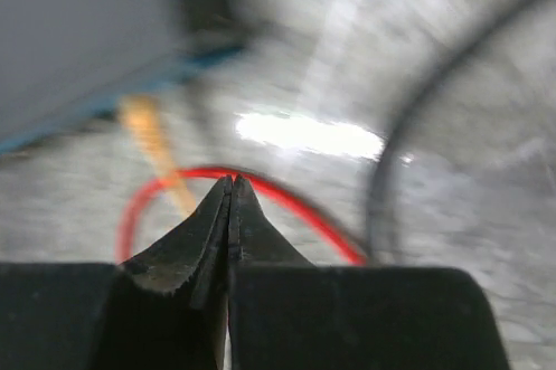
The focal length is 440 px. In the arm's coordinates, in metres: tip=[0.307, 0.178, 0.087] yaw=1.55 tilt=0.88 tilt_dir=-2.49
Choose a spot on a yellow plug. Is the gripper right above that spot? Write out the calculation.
Yellow plug: pixel (140, 113)
Where the gripper would land: (320, 150)
Gap right in the picture ≈ -0.079 m
Gap up in the picture ≈ 0.013 m
Picture right, in the arm's axes = (cos(yaw), sin(yaw)) = (cos(1.55), sin(1.55)) = (0.021, 1.000)
Picture up, in the arm's axes = (-sin(yaw), cos(yaw)) = (-1.000, 0.021)
Move = gap right × picture right + gap up × picture up = -0.079 × (0.021, 1.000) + 0.013 × (-1.000, 0.021) = (-0.015, -0.079) m
Goal = tip + move = (0.307, 0.178) + (-0.015, -0.079) = (0.292, 0.099) m
Length of the move = √((-0.015)² + (-0.079)²) = 0.080 m
Lined up (within 0.02 m)? 0.080 ≥ 0.02, so no
